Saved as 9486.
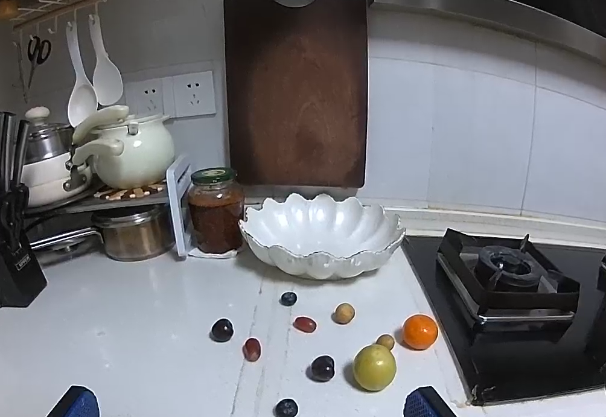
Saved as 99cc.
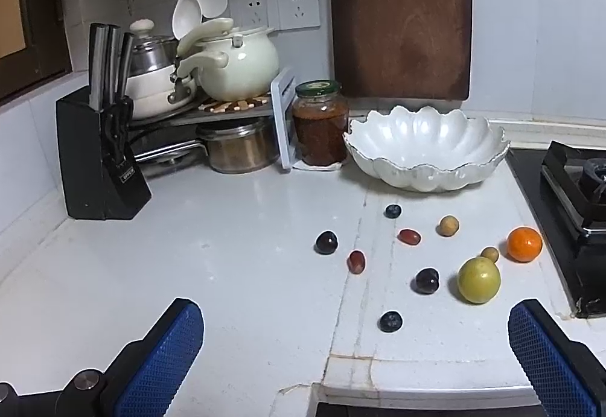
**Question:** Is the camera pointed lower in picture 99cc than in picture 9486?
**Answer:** yes

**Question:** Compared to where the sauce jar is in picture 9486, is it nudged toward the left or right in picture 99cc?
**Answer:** right

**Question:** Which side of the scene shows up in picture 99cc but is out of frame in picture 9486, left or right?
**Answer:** left

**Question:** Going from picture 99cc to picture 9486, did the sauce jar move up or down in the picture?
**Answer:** down

